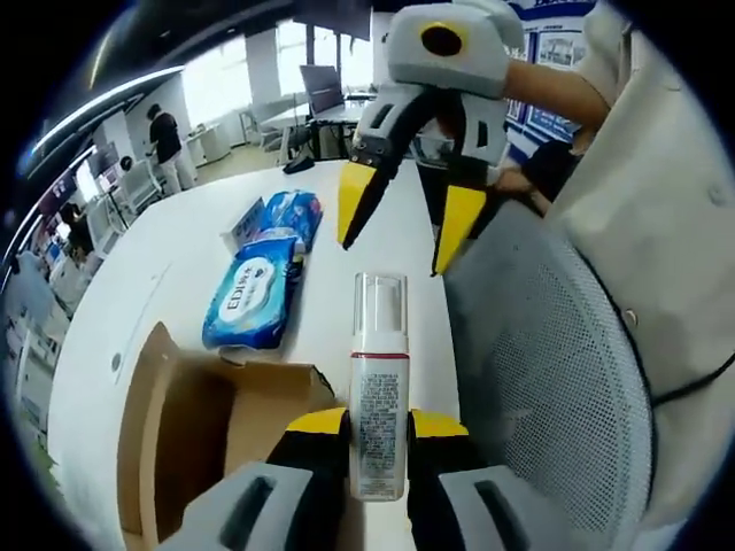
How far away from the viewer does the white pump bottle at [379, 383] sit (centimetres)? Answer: 10.2 cm.
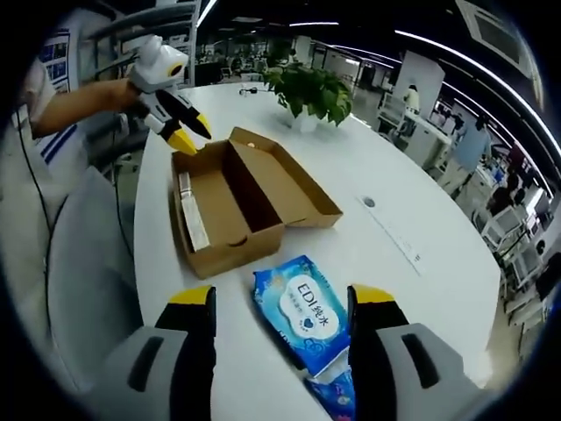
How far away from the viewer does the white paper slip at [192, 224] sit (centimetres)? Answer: 28.4 cm.
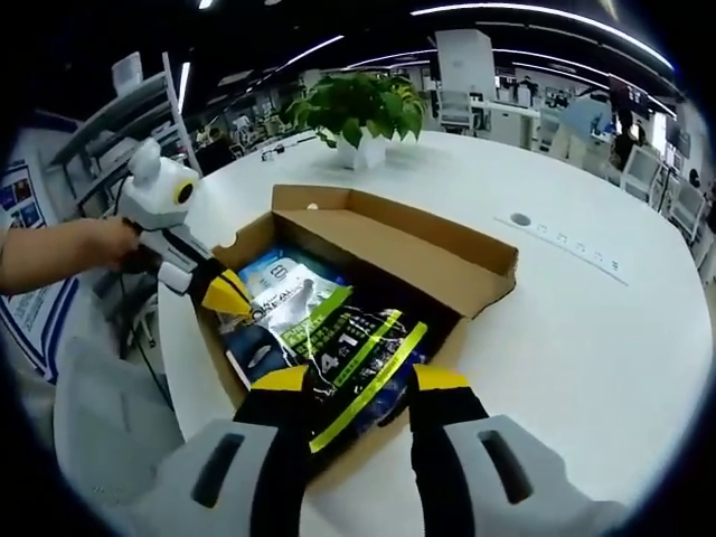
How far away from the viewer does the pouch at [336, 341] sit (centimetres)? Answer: 17.1 cm.
